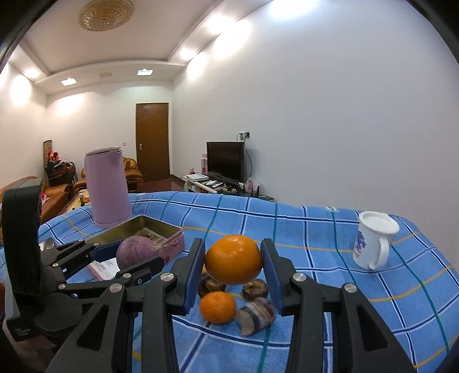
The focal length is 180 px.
Say the depth of the white mug near (378, 228). Use meters. Leave out the unit.

0.238

Who's closer to the camera, the orange fruit near (233, 260) or the tall pink cylinder near (106, 179)?

orange fruit

Measure the white mug near (378, 228) to the orange fruit near (233, 260), straight line. Use meters. Leave out the unit.

0.304

What does the orange fruit near (233, 260) measure across? Use meters. Leave out the unit.

0.037

